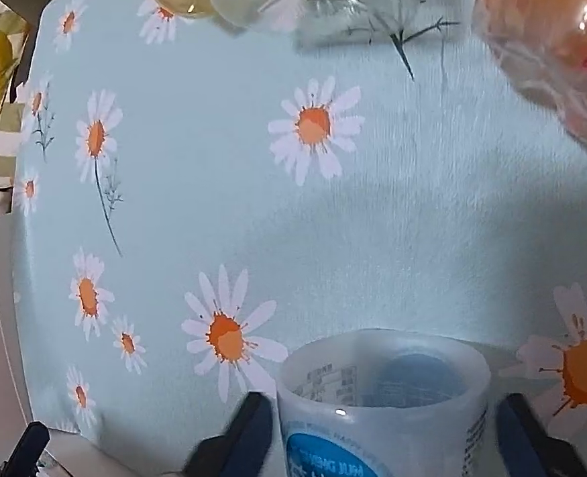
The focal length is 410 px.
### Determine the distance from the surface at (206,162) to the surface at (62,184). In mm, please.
158 millimetres

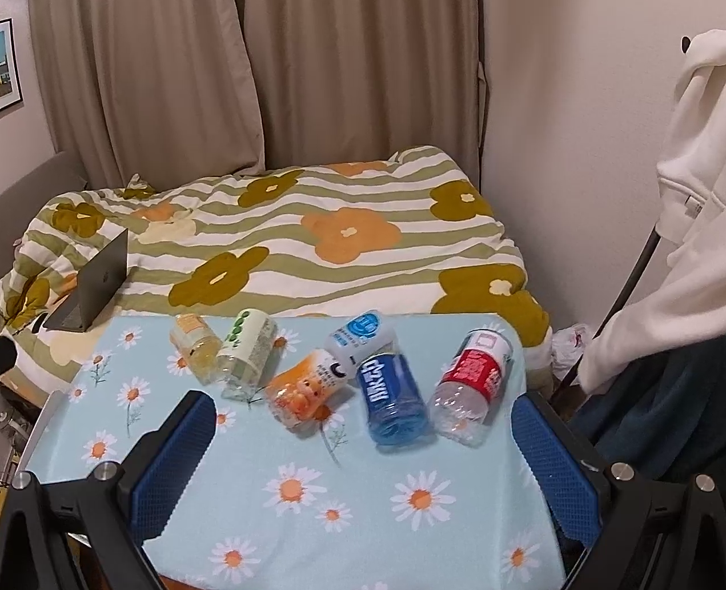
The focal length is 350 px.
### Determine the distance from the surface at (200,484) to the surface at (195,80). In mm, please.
1560 millimetres

